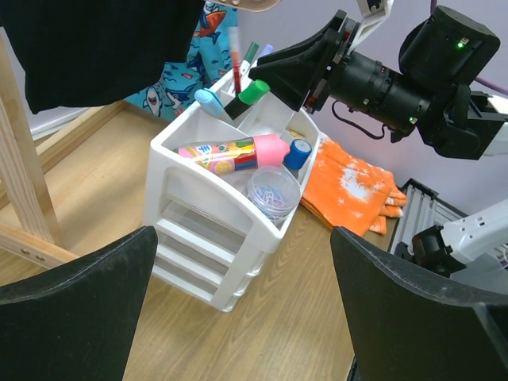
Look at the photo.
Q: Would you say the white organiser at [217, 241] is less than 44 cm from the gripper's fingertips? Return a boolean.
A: True
